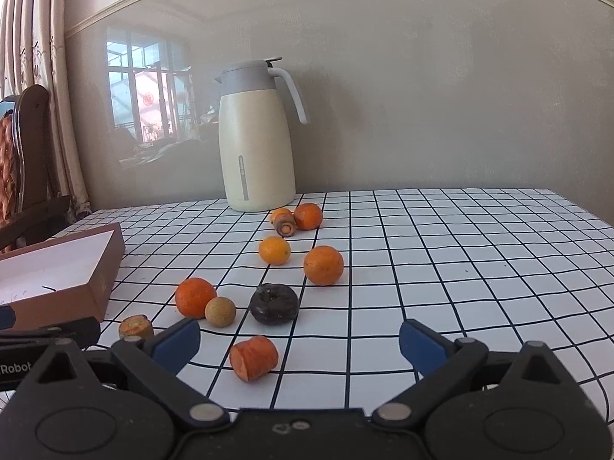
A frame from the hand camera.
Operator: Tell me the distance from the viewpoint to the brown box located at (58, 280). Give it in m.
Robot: 0.369m
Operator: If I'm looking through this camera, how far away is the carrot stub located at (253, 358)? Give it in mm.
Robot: 202mm
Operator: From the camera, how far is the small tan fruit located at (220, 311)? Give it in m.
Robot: 0.263m
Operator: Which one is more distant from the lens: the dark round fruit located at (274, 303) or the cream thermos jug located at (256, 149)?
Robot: The cream thermos jug
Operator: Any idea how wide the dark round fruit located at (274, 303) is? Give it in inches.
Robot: 1.7in
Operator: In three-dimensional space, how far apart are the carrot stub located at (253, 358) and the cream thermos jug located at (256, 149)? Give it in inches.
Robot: 15.9in
